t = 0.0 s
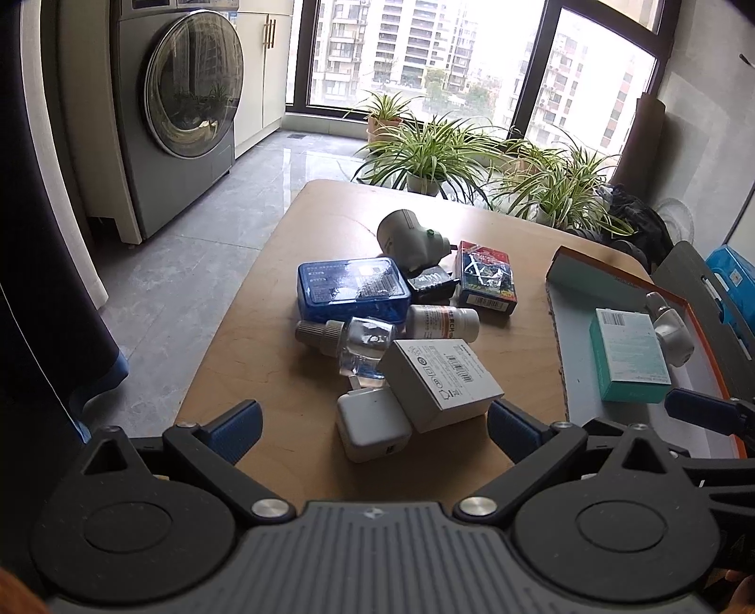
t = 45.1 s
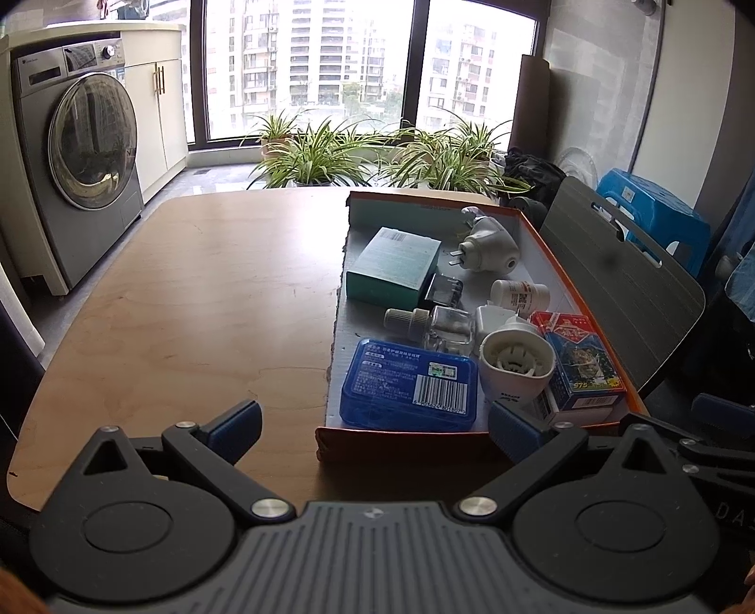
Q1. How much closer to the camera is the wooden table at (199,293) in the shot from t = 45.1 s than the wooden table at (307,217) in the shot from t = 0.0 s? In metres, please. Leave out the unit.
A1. 0.077

